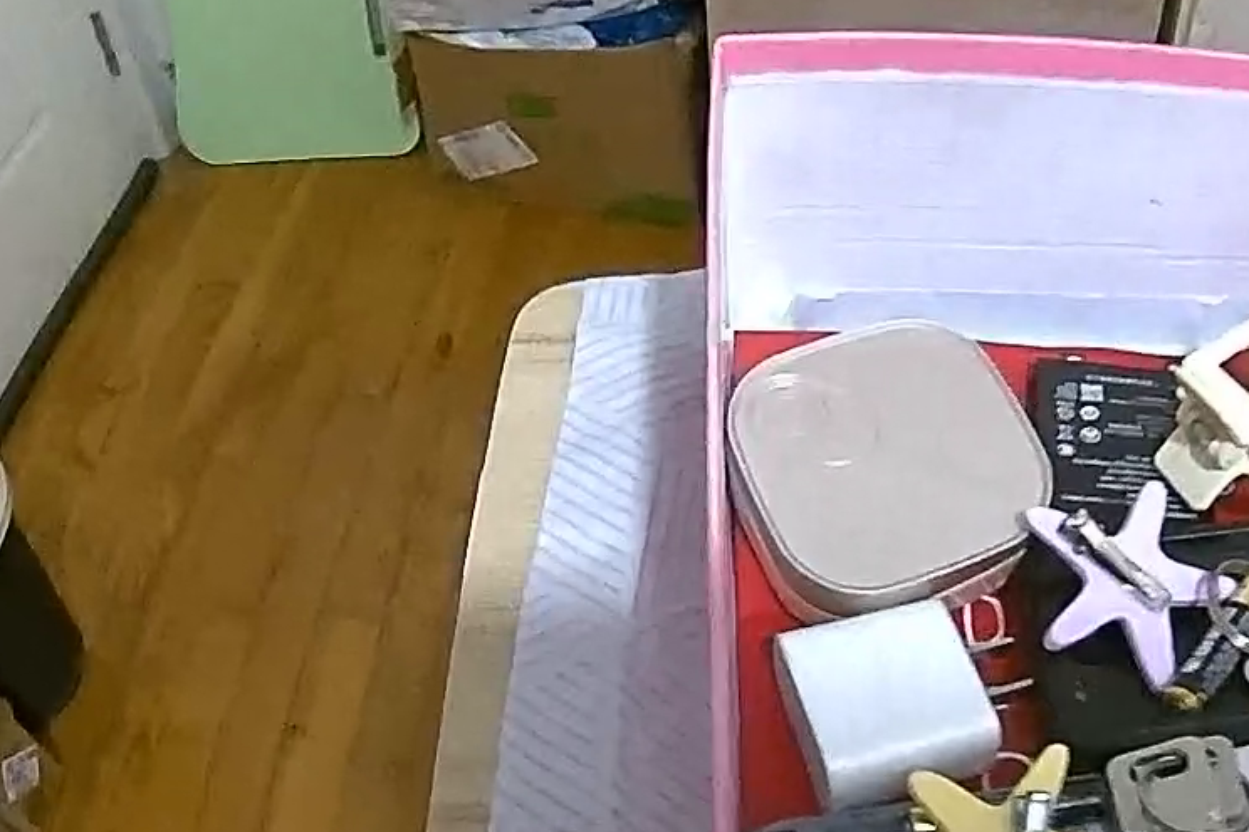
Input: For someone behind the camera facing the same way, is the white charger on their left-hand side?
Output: no
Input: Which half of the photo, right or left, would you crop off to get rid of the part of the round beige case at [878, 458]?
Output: right
